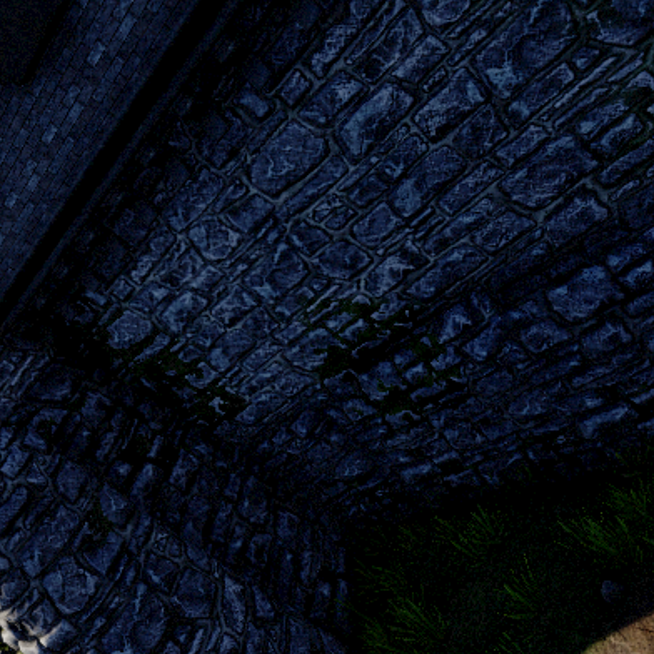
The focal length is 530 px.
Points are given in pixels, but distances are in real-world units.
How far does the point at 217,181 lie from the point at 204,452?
620cm

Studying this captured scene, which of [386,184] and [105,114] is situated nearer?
[105,114]

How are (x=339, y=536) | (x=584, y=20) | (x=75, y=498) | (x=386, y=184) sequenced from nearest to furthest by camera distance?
(x=584, y=20), (x=386, y=184), (x=75, y=498), (x=339, y=536)

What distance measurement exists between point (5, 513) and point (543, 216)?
9527mm

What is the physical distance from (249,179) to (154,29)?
2553mm

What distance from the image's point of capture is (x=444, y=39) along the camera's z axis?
6.80 metres

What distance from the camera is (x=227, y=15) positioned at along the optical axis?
6279 mm

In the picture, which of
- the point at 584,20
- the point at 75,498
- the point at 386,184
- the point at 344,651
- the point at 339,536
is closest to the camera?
the point at 584,20

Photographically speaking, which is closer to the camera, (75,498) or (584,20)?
(584,20)

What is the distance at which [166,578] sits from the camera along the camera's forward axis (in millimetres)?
8988

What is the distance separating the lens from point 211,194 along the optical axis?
837 cm

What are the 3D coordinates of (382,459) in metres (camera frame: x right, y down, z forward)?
(1.09, 2.70, 11.61)

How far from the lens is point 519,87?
7176 mm

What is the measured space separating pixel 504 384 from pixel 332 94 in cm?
558

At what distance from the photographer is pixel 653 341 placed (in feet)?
28.7

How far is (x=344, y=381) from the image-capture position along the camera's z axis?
35.9 ft

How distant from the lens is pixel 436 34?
676 cm

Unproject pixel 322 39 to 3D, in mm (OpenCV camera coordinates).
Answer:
(-64, -3840, 6823)

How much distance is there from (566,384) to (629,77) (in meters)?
4.74

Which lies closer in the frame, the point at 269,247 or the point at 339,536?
the point at 269,247

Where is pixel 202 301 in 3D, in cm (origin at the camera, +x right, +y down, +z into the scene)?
(-236, -51, 981)

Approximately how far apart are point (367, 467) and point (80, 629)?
20.0 ft

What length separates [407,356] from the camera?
10019 millimetres
